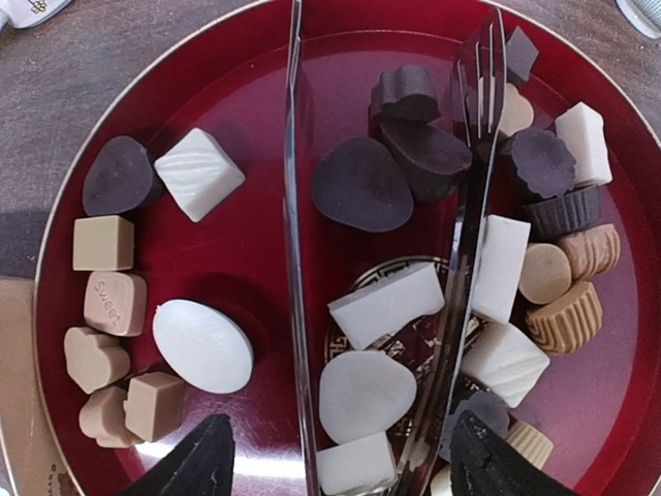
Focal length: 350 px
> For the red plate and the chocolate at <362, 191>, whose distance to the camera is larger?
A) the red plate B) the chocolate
A
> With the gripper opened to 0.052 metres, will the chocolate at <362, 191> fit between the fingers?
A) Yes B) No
A
